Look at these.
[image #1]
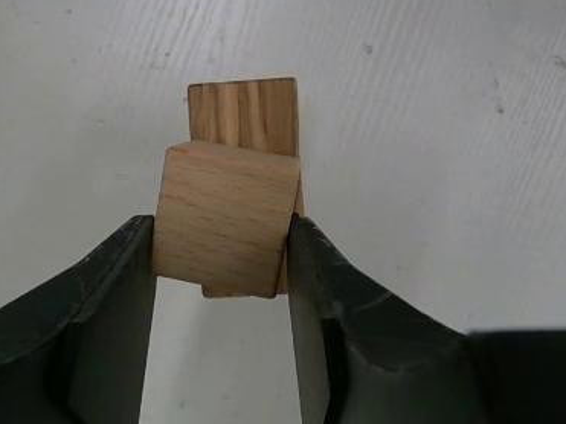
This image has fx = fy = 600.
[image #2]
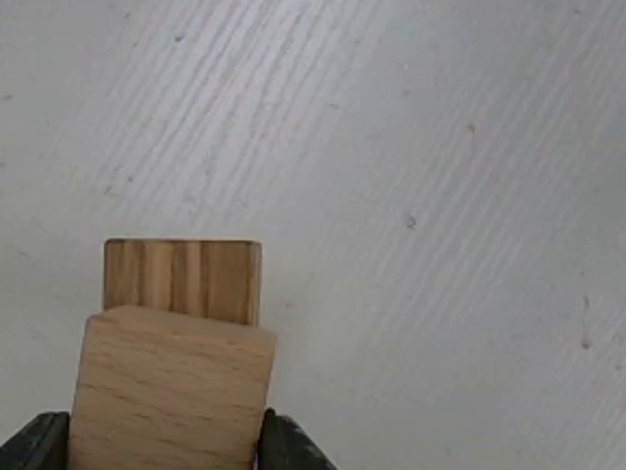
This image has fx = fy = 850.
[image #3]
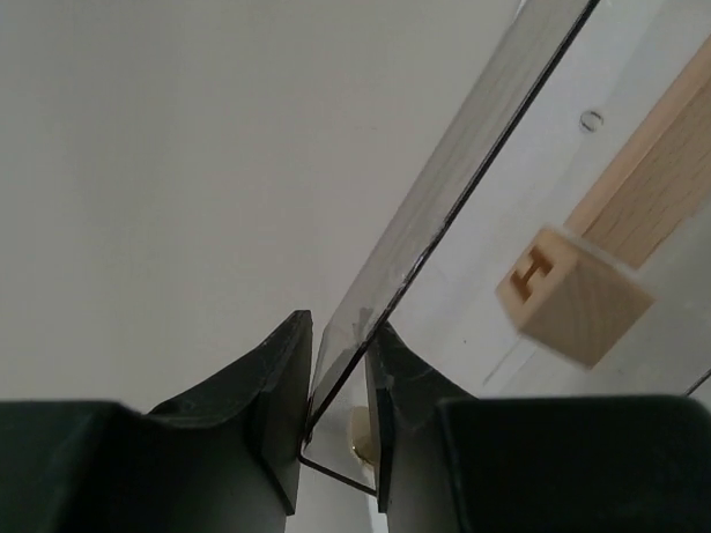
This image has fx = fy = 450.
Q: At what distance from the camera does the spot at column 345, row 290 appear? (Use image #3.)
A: 473 millimetres
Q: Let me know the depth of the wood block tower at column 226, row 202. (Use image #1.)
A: 132 millimetres
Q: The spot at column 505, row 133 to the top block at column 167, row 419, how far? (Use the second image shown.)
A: 170 millimetres
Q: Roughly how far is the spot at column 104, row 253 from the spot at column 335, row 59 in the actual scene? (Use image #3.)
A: 252 millimetres
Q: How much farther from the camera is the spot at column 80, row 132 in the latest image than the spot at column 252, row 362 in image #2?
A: 180 millimetres
